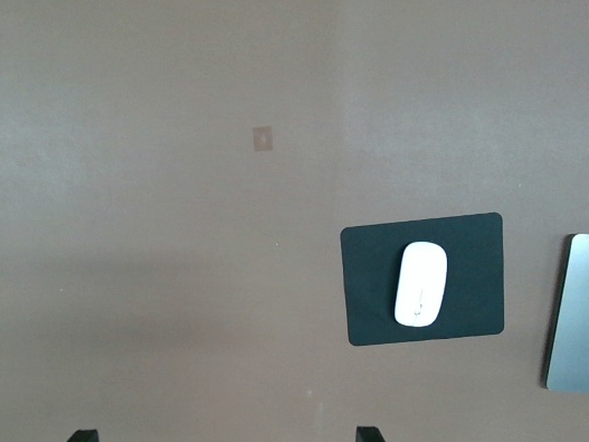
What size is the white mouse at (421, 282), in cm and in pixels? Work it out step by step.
True size ≈ 11.2 cm
Opposite edges: (415, 326), (427, 242)
Size in the image = √((427 − 415)² + (326 − 242)²) = 85 px
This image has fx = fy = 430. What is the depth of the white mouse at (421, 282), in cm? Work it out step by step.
Depth = focal length × true size / size in the image = 430 × 11.2 / 85 = 56.7 cm
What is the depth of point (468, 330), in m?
0.583
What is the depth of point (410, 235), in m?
0.566
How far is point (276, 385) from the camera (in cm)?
61.1
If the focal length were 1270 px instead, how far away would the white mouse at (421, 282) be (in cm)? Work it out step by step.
Depth = focal length × true size / size in the image = 1270 × 11.2 / 85 = 167.3 cm
